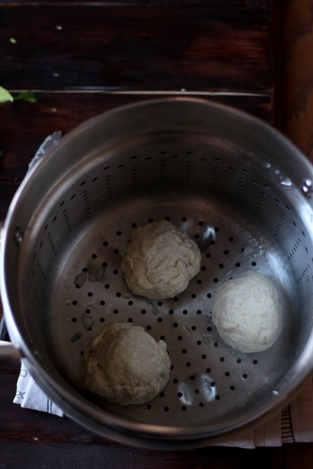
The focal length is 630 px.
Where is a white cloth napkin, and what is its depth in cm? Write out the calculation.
Location: (33, 394)
Opposite edges: (18, 377), (60, 416)
Apparent size = √((60 − 18)² + (416 − 377)²) = 57 px
True size ≈ 5.5 cm
Depth = focal length × true size ÷ apparent size = 630 × 5.5 ÷ 57 = 60.8 cm
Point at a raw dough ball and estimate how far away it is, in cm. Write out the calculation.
Location: (126, 365)
Opposite edges: (84, 351), (169, 377)
Apparent size = √((169 − 84)² + (377 − 351)²) = 89 px
True size ≈ 8.2 cm
Depth = focal length × true size ÷ apparent size = 630 × 8.2 ÷ 89 = 58.0 cm
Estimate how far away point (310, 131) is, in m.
0.718
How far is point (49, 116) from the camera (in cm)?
66.0
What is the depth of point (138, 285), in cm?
62.0
